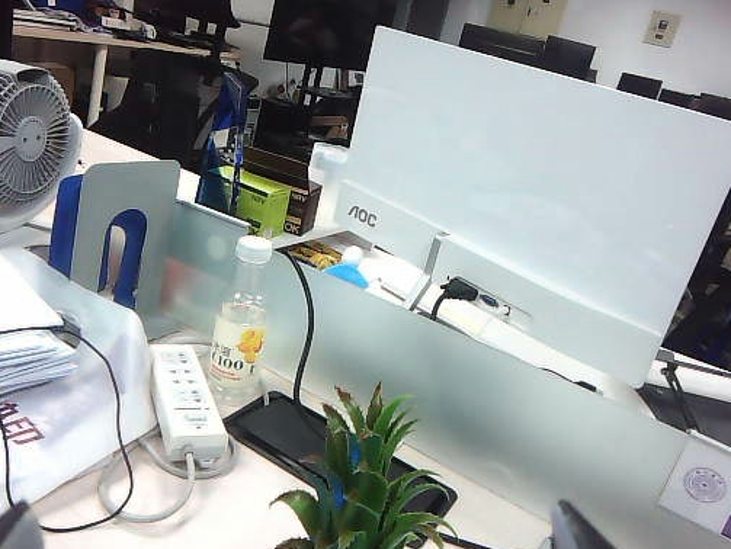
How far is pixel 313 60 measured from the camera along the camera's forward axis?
494.8cm

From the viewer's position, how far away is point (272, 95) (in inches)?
216.02

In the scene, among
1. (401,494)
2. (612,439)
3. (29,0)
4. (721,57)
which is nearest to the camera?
(401,494)

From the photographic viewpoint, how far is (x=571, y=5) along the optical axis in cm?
660.1

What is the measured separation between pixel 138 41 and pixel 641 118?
12.435ft

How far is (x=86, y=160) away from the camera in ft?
4.927

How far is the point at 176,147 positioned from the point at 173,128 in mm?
74

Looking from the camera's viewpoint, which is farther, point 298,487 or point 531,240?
point 531,240

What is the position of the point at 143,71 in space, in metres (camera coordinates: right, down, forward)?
(-0.862, -0.786, 2.534)

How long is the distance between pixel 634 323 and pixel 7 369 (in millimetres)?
679

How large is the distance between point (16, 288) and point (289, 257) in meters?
0.320

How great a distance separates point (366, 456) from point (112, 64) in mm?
4242

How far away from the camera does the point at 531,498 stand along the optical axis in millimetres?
755

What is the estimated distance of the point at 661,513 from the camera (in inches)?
26.74

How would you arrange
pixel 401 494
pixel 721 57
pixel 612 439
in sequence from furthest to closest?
pixel 721 57 → pixel 612 439 → pixel 401 494

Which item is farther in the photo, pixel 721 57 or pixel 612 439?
pixel 721 57

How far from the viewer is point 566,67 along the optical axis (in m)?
4.847

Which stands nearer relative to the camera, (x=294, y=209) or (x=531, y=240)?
(x=531, y=240)

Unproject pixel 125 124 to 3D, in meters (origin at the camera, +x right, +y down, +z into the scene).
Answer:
(-0.931, -0.584, 2.542)

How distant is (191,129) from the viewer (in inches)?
100.28

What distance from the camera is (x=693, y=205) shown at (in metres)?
0.722

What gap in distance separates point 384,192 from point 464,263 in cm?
18.3

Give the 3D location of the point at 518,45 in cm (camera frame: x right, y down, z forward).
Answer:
(114.1, -171.3, 492.1)
